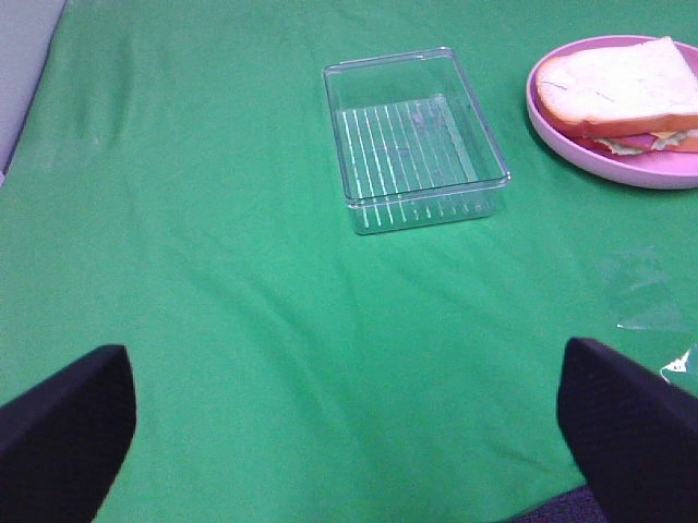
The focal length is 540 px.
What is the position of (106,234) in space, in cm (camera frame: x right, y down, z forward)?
(-21.2, -0.3, 47.8)

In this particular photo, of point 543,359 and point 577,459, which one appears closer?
point 577,459

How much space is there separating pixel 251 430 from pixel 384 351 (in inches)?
4.17

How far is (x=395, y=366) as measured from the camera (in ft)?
1.25

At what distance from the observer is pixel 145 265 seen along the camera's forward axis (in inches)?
17.85

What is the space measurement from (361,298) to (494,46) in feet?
1.21

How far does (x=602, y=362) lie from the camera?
103 millimetres

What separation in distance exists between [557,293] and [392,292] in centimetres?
12.5

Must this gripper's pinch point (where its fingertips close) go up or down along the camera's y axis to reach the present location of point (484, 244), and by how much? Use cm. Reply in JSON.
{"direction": "up", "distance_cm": 2.6}

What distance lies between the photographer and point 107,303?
432 mm

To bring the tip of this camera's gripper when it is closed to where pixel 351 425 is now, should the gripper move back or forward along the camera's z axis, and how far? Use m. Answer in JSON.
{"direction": "forward", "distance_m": 0.236}

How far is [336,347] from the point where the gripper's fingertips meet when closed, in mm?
277

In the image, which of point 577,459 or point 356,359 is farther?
point 356,359

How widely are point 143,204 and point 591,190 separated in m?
0.40

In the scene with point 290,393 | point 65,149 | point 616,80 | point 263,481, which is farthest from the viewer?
point 65,149

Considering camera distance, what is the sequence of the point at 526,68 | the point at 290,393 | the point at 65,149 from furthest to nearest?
the point at 526,68
the point at 65,149
the point at 290,393

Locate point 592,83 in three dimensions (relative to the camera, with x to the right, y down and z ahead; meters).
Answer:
(0.232, -0.146, 0.512)

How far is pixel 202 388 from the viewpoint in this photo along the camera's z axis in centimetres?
38.1

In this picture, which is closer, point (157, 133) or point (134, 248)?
point (134, 248)

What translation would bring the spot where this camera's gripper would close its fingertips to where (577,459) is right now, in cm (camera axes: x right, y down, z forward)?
(4.8, 1.5, -0.7)

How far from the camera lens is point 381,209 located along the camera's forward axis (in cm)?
44.1

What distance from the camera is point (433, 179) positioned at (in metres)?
0.49

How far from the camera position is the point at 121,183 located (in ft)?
1.70

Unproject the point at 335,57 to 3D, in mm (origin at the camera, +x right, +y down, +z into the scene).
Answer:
(-14, -211, 629)

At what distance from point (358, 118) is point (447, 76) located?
99 mm

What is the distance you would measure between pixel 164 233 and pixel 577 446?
1.378 ft

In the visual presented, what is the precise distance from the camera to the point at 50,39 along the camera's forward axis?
2.263ft
